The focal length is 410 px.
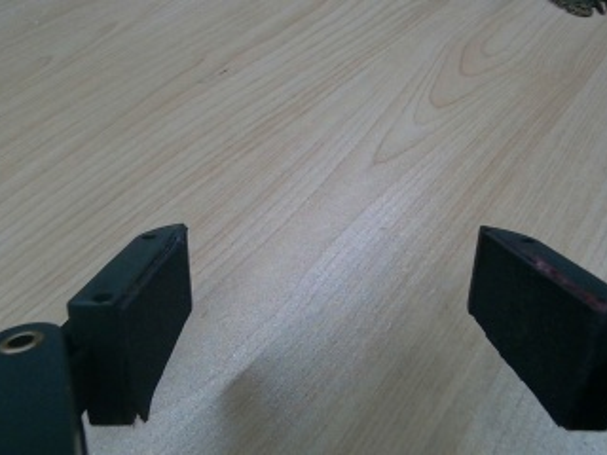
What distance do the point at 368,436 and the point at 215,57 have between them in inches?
8.16

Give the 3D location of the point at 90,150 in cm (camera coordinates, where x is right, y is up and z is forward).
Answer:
(-10.0, 3.6, 18.9)

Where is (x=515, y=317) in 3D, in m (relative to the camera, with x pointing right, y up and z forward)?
(0.043, -0.018, 0.084)

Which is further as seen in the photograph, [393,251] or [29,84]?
[29,84]

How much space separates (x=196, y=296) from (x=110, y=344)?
0.238ft

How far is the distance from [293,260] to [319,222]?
0.73 inches

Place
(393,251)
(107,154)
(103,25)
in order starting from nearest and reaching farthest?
(393,251)
(107,154)
(103,25)

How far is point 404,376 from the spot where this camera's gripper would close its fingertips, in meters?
0.041

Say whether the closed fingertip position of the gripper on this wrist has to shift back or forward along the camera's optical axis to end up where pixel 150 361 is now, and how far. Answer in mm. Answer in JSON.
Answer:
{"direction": "back", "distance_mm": 40}

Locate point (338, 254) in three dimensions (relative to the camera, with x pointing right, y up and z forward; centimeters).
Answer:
(1.2, -0.9, 14.2)

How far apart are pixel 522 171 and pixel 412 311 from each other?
7.6 cm

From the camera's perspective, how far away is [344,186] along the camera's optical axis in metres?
0.162

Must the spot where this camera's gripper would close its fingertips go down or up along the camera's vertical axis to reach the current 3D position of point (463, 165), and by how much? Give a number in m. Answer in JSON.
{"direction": "up", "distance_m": 0.032}

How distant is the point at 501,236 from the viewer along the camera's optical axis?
91mm

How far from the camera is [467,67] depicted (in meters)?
0.205

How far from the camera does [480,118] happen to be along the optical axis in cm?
18.0

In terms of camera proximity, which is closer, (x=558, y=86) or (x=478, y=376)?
(x=478, y=376)

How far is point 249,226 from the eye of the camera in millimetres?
153

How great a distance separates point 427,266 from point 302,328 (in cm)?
4.6

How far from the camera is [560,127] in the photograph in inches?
6.79

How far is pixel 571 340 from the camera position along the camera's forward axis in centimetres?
7.0

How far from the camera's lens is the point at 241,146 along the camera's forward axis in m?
0.182

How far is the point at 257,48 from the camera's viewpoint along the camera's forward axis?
0.234 metres

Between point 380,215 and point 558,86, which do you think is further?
point 558,86

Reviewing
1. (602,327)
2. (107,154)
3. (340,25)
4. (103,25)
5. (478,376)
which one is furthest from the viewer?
(103,25)

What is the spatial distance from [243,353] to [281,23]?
8.16 inches

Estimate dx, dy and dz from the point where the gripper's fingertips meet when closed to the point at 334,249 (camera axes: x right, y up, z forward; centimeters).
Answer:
(0.5, 0.0, 3.0)
